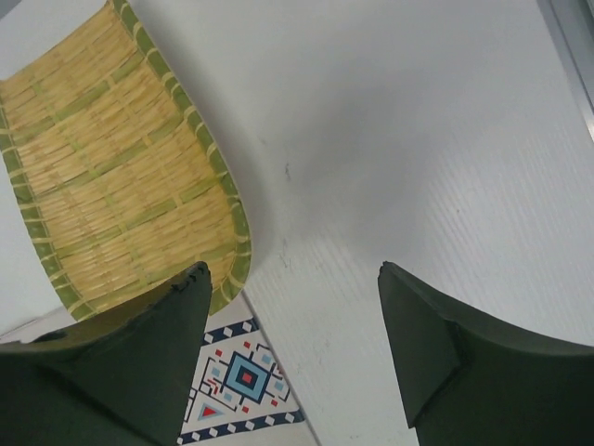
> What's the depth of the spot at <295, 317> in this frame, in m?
0.259
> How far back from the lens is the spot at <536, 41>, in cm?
19.3
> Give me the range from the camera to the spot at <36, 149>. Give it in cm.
26.1
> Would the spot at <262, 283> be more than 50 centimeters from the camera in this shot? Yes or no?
No
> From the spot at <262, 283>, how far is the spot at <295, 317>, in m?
0.034
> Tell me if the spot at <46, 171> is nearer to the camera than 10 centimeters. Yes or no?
No
